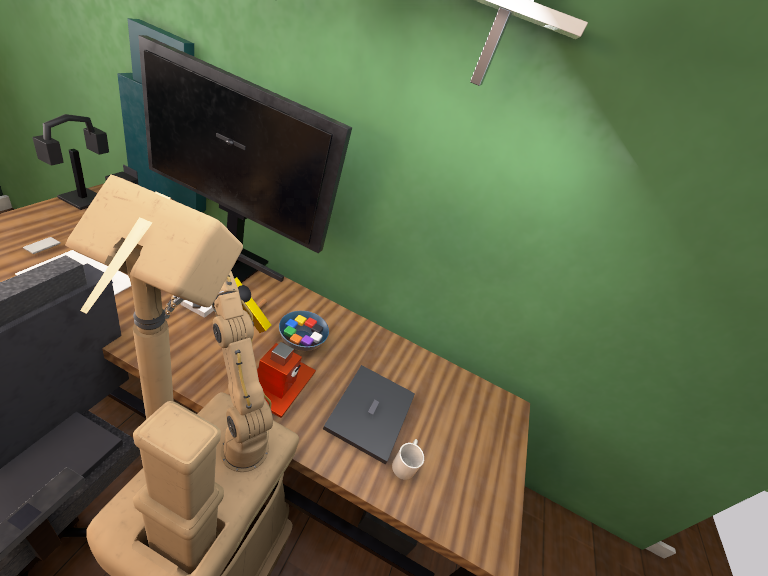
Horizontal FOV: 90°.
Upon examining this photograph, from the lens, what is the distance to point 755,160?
1.113 meters

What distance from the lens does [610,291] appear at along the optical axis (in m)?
1.452

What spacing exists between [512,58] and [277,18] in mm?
857

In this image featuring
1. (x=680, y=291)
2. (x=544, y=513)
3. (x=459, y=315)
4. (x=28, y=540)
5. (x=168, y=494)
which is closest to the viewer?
(x=168, y=494)

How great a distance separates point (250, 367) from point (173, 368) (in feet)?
1.751

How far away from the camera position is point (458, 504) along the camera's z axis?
1.179 m

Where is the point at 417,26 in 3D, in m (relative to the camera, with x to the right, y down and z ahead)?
(0.110, -0.856, 1.249)

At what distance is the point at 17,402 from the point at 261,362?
63.1 cm

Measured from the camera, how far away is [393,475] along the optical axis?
118.8 centimetres

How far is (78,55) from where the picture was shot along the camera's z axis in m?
1.794

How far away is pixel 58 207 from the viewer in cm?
165.4

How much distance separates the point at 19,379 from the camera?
1.000m

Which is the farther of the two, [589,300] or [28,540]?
[589,300]

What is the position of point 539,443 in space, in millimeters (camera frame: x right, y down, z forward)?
(804, 804, 1970)

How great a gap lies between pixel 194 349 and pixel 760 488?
2.389 meters

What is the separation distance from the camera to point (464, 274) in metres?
1.639

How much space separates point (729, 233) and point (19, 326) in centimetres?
204.1

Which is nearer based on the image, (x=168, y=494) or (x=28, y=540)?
(x=168, y=494)

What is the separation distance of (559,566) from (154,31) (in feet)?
9.934

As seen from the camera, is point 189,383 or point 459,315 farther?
point 459,315

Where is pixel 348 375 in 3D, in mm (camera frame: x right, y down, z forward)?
(-133, 328, 1430)

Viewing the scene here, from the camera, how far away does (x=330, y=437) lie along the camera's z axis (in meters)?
1.222

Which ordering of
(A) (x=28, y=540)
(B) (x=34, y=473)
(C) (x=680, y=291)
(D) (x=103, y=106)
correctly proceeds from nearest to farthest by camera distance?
(A) (x=28, y=540) → (B) (x=34, y=473) → (C) (x=680, y=291) → (D) (x=103, y=106)
